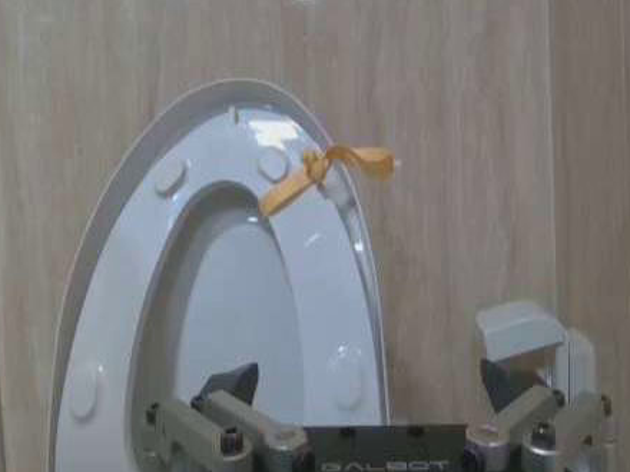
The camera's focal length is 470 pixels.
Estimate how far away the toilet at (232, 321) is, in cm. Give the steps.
Actual span ~ 36.0 cm
Edge pixels: (57, 336), (378, 309)
Apparent span = sqrt((378 - 57)**2 + (336 - 309)**2) = 322 px
Distance from the camera = focal length * actual span / apparent span = 470 * 36.0 / 322 = 52.5 cm
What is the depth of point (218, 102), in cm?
58.0
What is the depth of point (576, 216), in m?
0.687
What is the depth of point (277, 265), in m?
0.558
